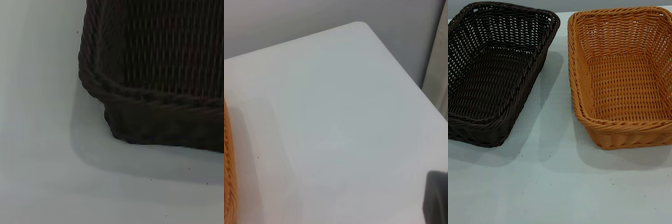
Operator: how far away is the spot at (50, 138) from the camera in this shot
Answer in inches.
Robot: 18.7 inches
Operator: What's the z-distance of the black basket located at (212, 31) from the camera (inches)?
Robot: 21.3 inches
Operator: The spot at (97, 11) closer than the spot at (18, 19)?
Robot: yes
